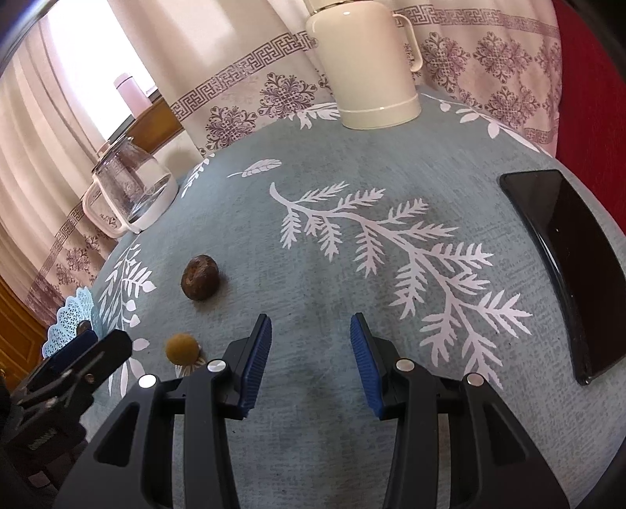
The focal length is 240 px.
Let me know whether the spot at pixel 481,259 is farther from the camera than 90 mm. yep
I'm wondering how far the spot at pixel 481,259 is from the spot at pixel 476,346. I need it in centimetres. 6
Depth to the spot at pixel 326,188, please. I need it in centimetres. 23
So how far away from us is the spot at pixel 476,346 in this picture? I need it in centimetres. 10
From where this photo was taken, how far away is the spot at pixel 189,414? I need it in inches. 2
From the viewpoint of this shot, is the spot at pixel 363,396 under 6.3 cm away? nope
